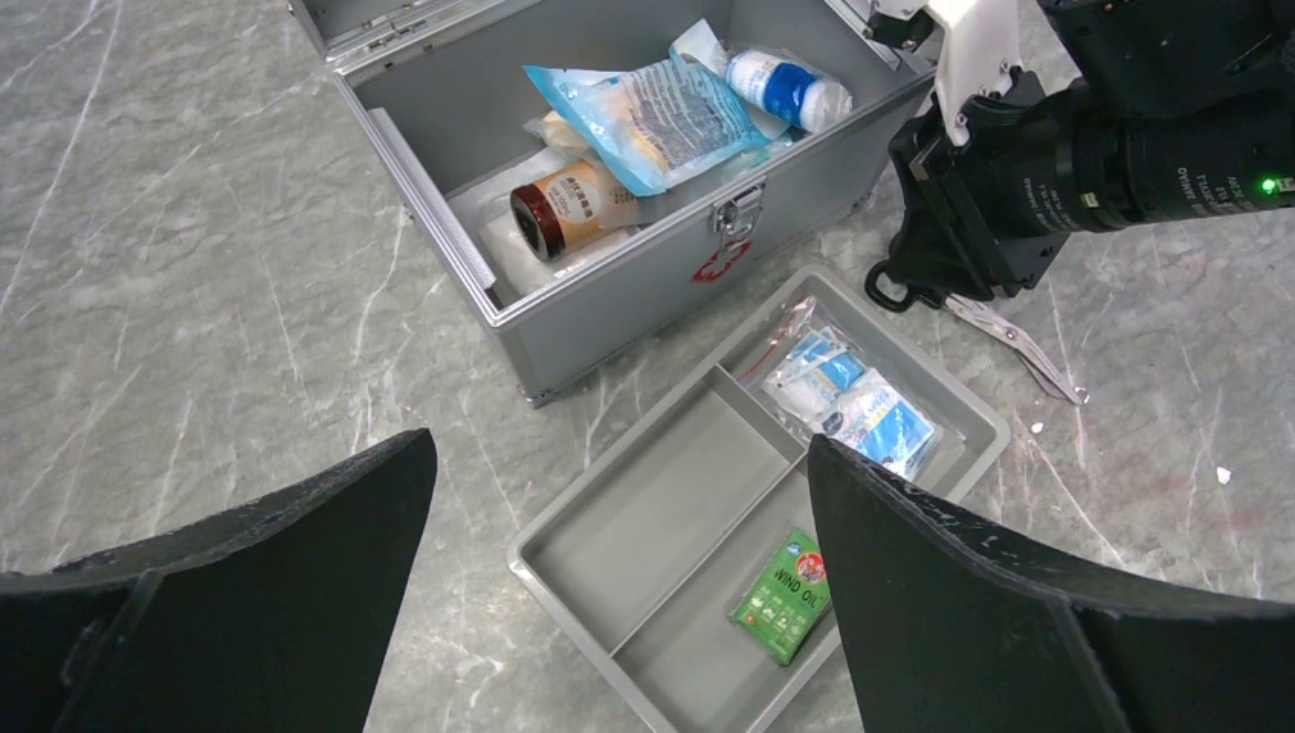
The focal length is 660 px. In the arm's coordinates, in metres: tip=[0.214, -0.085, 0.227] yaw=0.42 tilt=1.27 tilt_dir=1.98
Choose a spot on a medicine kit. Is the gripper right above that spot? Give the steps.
Medicine kit: at (668, 561)
Spot straight below the gripper: (620, 556)
Gap right in the image ≈ 0.026 m
Gap up in the image ≈ -0.002 m
Image right, in the arm's axes = (cos(yaw), sin(yaw)) = (cos(0.42), sin(0.42)) = (0.913, 0.408)
Image up, in the arm's axes = (-sin(yaw), cos(yaw)) = (-0.408, 0.913)
Move = gap right × image right + gap up × image up = 0.026 × (0.913, 0.408) + (-0.002) × (-0.408, 0.913) = (0.025, 0.009) m
Goal = tip + move = (0.214, -0.085) + (0.025, 0.009) = (0.239, -0.076) m
Distance to move = √(0.025² + 0.009²) = 0.027 m
Lined up (within 0.02 m)? 0.027 ≥ 0.02, so no
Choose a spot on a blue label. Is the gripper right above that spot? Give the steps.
Blue label: at (788, 80)
Spot straight below the gripper: (620, 556)
Gap right in the image ≈ 0.092 m
Gap up in the image ≈ 0.258 m
Image right, in the arm's axes = (cos(yaw), sin(yaw)) = (cos(0.42), sin(0.42)) = (0.913, 0.408)
Image up, in the arm's axes = (-sin(yaw), cos(yaw)) = (-0.408, 0.913)
Move = gap right × image right + gap up × image up = 0.092 × (0.913, 0.408) + 0.258 × (-0.408, 0.913) = (-0.021, 0.273) m
Goal = tip + move = (0.214, -0.085) + (-0.021, 0.273) = (0.193, 0.188) m
Distance to move = √((-0.021)² + 0.273²) = 0.274 m
Lined up (within 0.02 m)? 0.274 ≥ 0.02, so no
